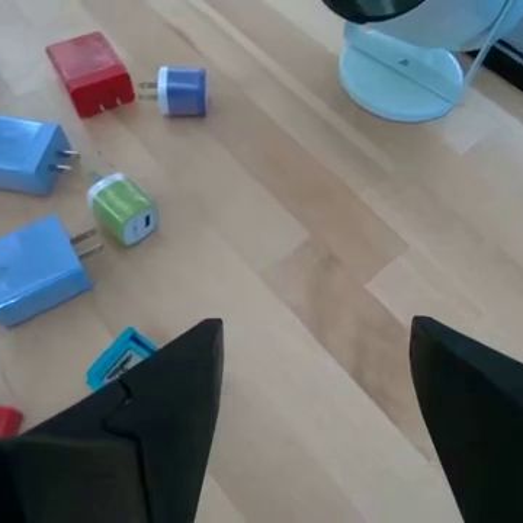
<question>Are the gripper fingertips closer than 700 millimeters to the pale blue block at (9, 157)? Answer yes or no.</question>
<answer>yes</answer>
